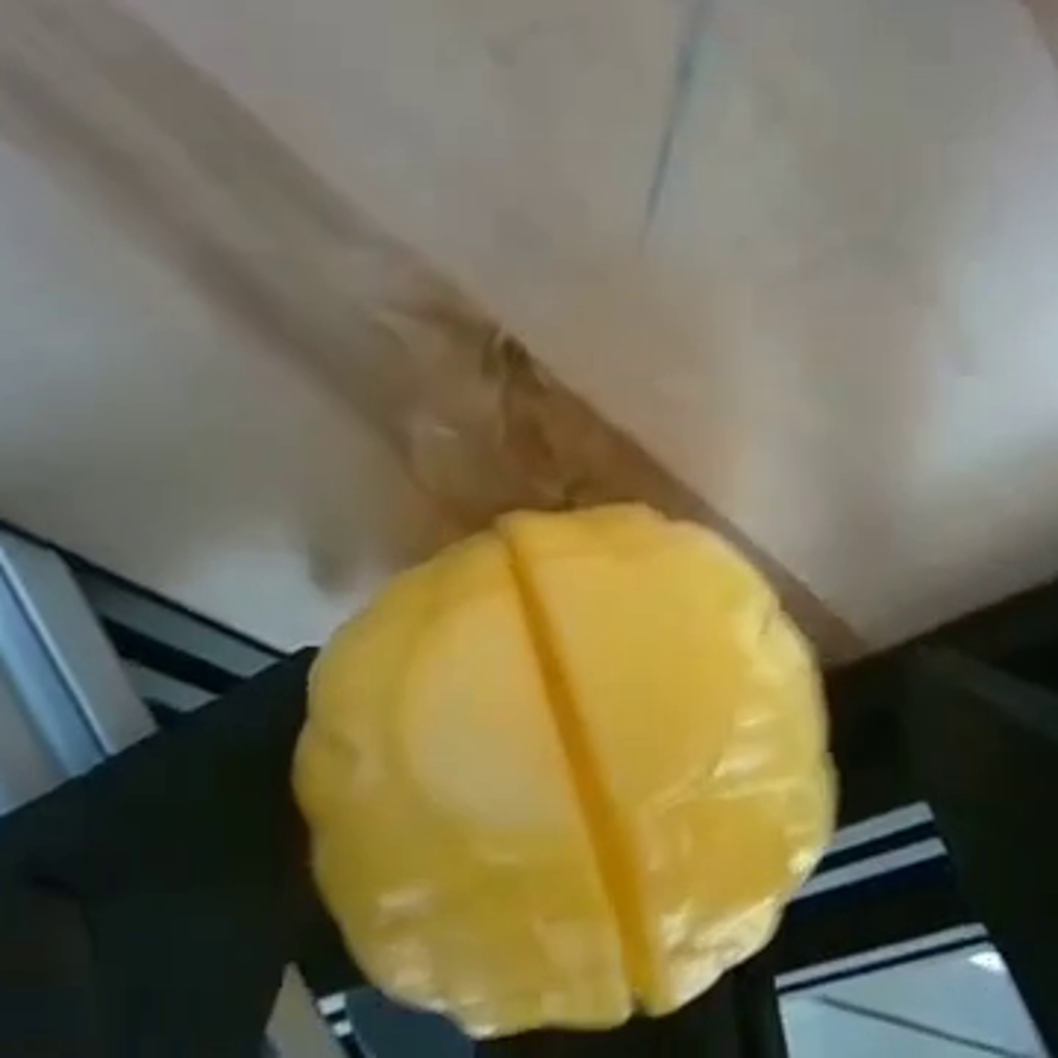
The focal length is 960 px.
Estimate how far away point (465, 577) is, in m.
0.08
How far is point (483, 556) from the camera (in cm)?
8.1
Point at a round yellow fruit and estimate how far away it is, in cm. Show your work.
Location: (509, 706)
Opposite edges: (302, 810), (828, 728)
Span in pixels = sqrt((828 - 302)^2 + (810 - 728)^2) = 532 px
Real span ≈ 4.6 cm
Depth = focal length * real span / span in pixels = 960 * 4.6 / 532 = 8.3 cm
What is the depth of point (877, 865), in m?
0.13
